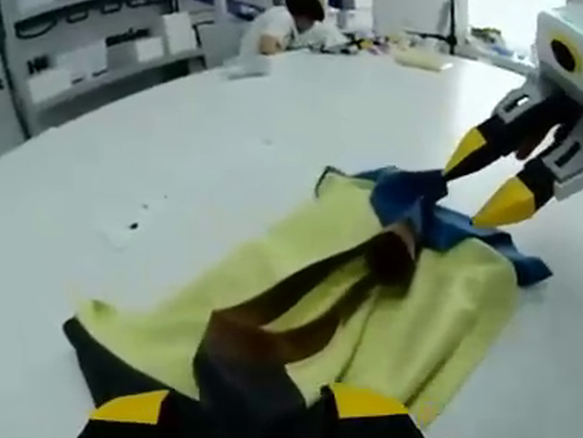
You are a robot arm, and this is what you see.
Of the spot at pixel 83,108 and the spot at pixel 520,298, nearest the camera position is the spot at pixel 520,298.
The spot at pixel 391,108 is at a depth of 59 centimeters.
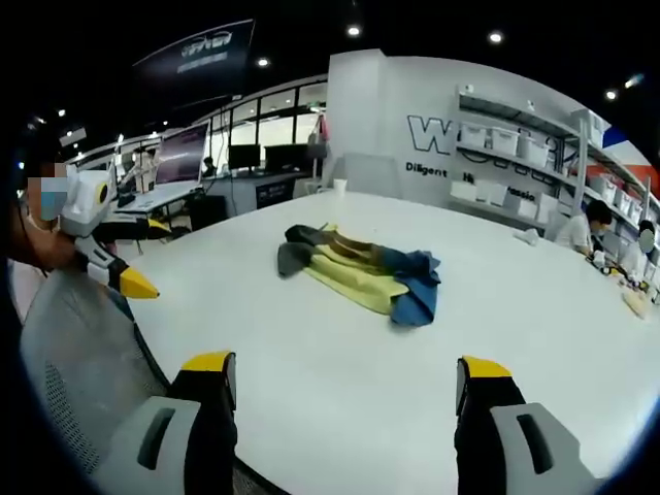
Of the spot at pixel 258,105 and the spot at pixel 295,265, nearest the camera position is the spot at pixel 295,265.
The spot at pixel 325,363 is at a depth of 22 centimeters.
